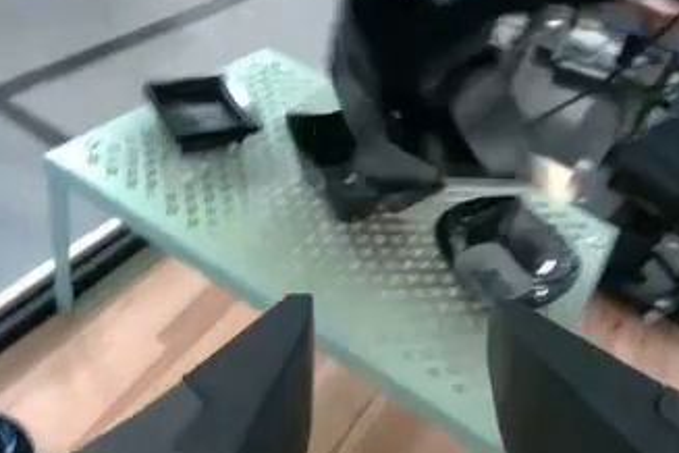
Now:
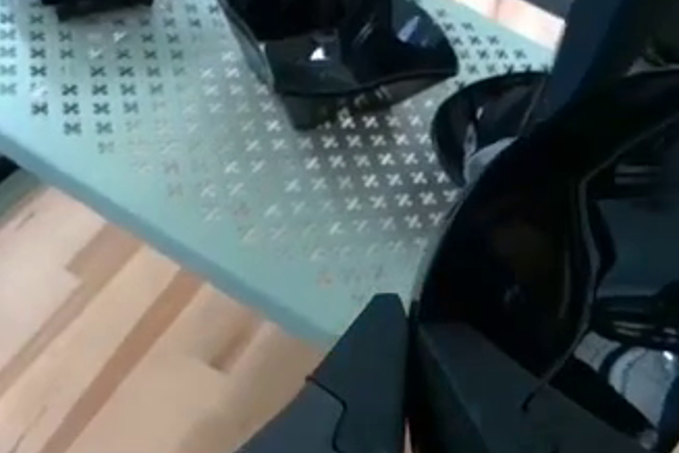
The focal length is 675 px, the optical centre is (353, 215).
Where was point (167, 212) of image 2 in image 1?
[254, 278]
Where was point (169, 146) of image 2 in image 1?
[254, 236]
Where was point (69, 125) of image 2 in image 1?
[191, 220]
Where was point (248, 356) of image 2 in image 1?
hidden
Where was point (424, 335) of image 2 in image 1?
on the gripper
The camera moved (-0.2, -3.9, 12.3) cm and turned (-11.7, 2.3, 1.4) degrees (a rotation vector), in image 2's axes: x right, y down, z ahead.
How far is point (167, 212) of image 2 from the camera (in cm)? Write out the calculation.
In image 1: (254, 278)
Lens distortion: small
Corrected for the turn = (254, 278) rotated by (11.7, -2.3, -1.4) degrees = (226, 142)
Parallax in y = 142 - 212 = -70 px
Pixels from centre = 142 - 215 = -73 px
Depth = (focal length * move down - pixels from centre * move ahead) / parallax = (675 * (-3.9) - (-73) * 12.3) / (-70) = (-2632.5 - (-897.9)) / (-70) = -1734.6 / (-70) = 24.8 cm
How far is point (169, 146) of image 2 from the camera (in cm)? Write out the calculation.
In image 1: (254, 236)
Lens distortion: small
Corrected for the turn = (254, 236) rotated by (11.7, -2.3, -1.4) degrees = (223, 99)
Parallax in x = 223 - 169 = 54 px
Pixels from centre = 223 - 353 = -130 px
Depth = (focal length * move right - pixels from centre * move ahead) / parallax = (675 * (-0.2) - (-130) * 12.3) / 54 = (-135 - (-1599)) / 54 = 1464 / 54 = 27.1 cm
